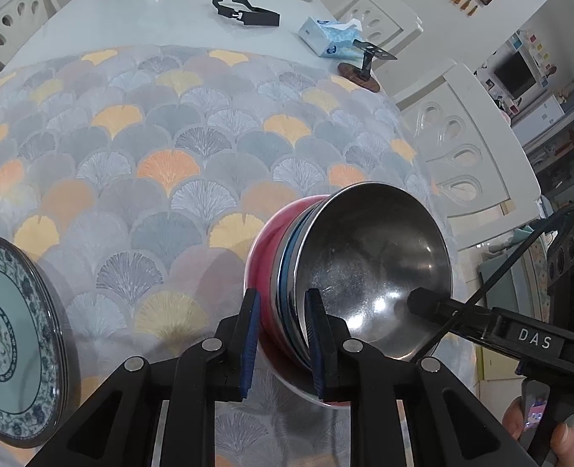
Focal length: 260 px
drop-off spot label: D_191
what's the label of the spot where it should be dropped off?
spot D_191
Measure the tissue box @ column 330, row 35 to pixel column 337, row 237, straight line.
Approximately 444 mm
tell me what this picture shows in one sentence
a black gripper is at a stack of nested bowls, with a pink one on the outside, on a table covered in a scallop-patterned cloth.
which of pixel column 458, row 281 and pixel column 208, row 137 does the camera see from farther away
Pixel column 458, row 281
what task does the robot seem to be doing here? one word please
stacking
What's the depth to the tissue box @ column 330, row 35?
Approximately 375 mm
Pixel column 123, row 153 is how far from the camera?
Approximately 196 mm
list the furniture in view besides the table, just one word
chairs
